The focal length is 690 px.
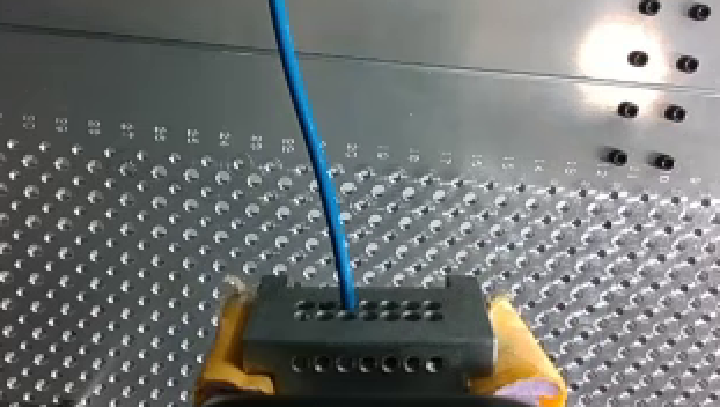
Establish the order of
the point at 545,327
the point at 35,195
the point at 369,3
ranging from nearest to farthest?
the point at 369,3 < the point at 35,195 < the point at 545,327

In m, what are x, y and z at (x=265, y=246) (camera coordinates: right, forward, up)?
(-0.063, 0.457, -0.028)

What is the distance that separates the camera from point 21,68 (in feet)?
1.391

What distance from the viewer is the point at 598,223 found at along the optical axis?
0.455 metres

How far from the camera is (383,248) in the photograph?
1.504ft

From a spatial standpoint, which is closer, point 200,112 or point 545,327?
point 200,112

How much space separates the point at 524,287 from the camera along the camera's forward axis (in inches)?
18.42

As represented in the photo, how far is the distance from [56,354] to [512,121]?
0.344m

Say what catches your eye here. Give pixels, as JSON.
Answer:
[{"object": "blue cable", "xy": [311, 130]}, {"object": "grey connector", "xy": [369, 320]}]

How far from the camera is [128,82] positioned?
0.427 m

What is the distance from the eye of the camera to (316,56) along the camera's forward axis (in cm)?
42.5

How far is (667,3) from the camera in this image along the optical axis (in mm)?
417

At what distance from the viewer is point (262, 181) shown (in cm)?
44.5

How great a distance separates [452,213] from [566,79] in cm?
10.8

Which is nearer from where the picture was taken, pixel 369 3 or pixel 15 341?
pixel 369 3

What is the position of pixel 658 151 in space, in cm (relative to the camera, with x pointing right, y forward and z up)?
(18.8, 44.2, 3.3)

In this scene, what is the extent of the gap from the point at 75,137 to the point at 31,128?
1.06 inches

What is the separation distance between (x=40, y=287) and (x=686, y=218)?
428 mm
